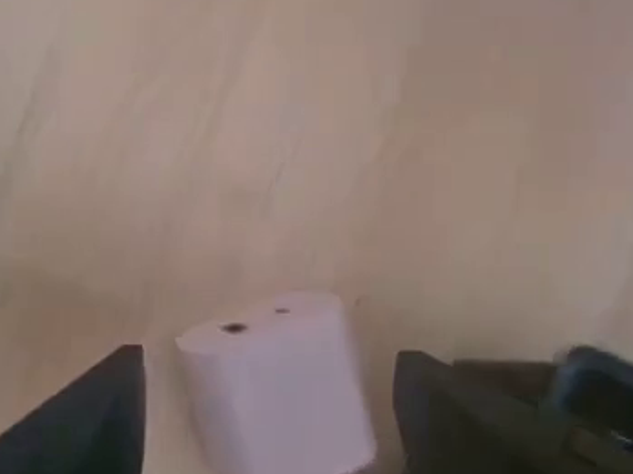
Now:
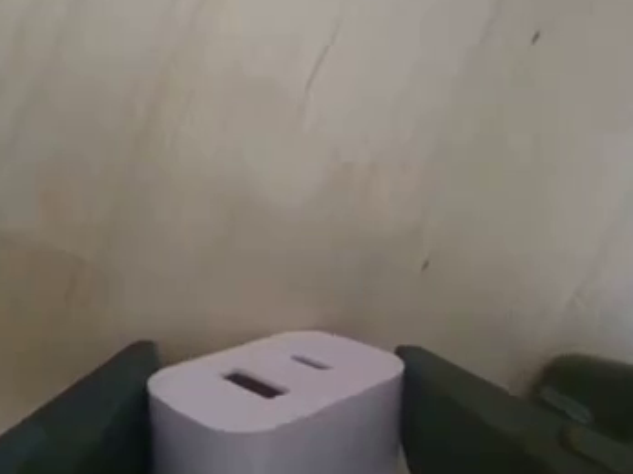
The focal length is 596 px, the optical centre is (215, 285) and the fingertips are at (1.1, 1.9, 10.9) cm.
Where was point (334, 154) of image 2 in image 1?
[291, 226]
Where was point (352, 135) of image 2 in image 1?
[303, 215]
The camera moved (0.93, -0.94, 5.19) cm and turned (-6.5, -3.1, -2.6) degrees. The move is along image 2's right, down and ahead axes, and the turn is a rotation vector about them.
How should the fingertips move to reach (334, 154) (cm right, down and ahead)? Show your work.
Match in image 1: (291, 226)
Lens distortion: small
Corrected for the turn = (291, 226) rotated by (6.5, 3.1, 2.6) degrees = (330, 160)
Parallax in y = 160 - 154 = 6 px, too small to triangulate
Estimated depth: about 10.5 cm
Right of the camera = (x - centre x) * depth / focal length = (334 - 215) * 10.5 / 596 = 2.1 cm
Down from the camera = (y - centre y) * depth / focal length = (154 - 285) * 10.5 / 596 = -2.3 cm
From the fingertips = (right, down, depth) - fingertips = (2.1, -2.3, 10.5) - (1.1, 1.9, 10.9) = (1.0, -4.2, -0.4) cm
Is that point where the fingertips would close? no
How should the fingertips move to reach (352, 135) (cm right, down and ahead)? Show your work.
Match in image 1: (303, 215)
Lens distortion: small
Corrected for the turn = (303, 215) rotated by (6.5, 3.1, 2.6) degrees = (343, 149)
Parallax in y = 149 - 135 = 14 px
Pixels from centre = 149 - 285 = -136 px
Depth = (focal length * move down - pixels from centre * move ahead) / parallax = (596 * (-0.94) - (-136) * 5.19) / 14 = (-560.24 - (-705.84)) / 14 = 145.6 / 14 = 10.4 cm
Right of the camera = (x - centre x) * depth / focal length = (352 - 215) * 10.4 / 596 = 2.4 cm
Down from the camera = (y - centre y) * depth / focal length = (135 - 285) * 10.4 / 596 = -2.6 cm
From the fingertips = (right, down, depth) - fingertips = (2.4, -2.6, 10.4) - (1.1, 1.9, 10.9) = (1.3, -4.5, -0.5) cm
Is that point where the fingertips would close? no
